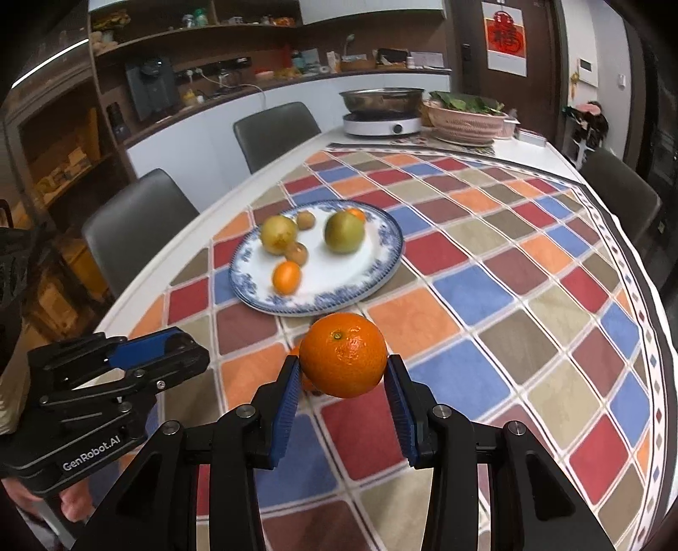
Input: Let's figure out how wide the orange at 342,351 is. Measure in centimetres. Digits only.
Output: 3.7
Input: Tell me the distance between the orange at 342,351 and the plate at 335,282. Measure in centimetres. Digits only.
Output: 17.8
